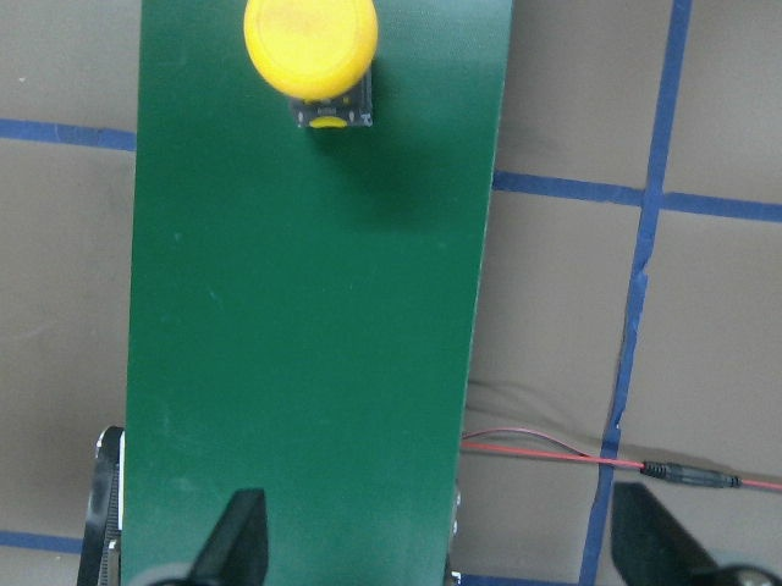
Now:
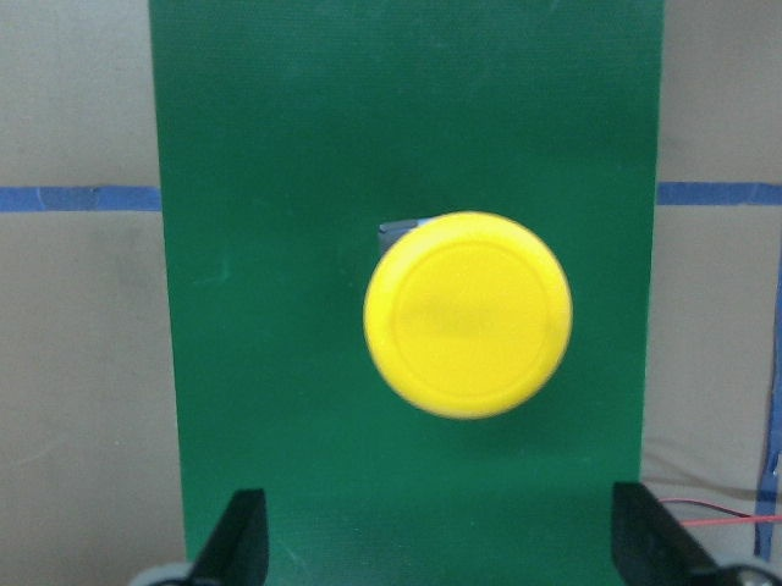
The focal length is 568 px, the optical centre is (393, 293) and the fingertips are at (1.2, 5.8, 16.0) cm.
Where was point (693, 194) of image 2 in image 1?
[566, 189]
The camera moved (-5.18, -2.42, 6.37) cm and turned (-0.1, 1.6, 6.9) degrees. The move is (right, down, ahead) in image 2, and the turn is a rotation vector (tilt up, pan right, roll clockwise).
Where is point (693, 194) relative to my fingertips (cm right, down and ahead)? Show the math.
Same point in image 1: (566, 189)
Lens distortion: small
Corrected for the turn = (566, 189) rotated by (0.1, -1.6, -6.9) degrees = (535, 170)
Disparity in x = 535 − 693 = -158 px
Pixels from centre = 535 − 393 = 142 px
Depth = (focal length × move right − pixels from centre × move ahead) ÷ disparity = (568 × (-5.18) − 142 × 6.37) ÷ (-158) = (-2942.24 − 904.54) ÷ (-158) = -3846.78 ÷ (-158) = 24.3 cm
Right of the camera = (x − centre x) × depth ÷ focal length = (693 − 393) × 24.3 ÷ 568 = 12.8 cm
Down from the camera = (y − centre y) × depth ÷ focal length = (194 − 293) × 24.3 ÷ 568 = -4.2 cm
Offset = (right, down, depth) − fingertips = (12.8, -4.2, 24.3) − (1.2, 5.8, 16.0) = (11.6, -10.0, 8.3) cm
Between the fingers? no
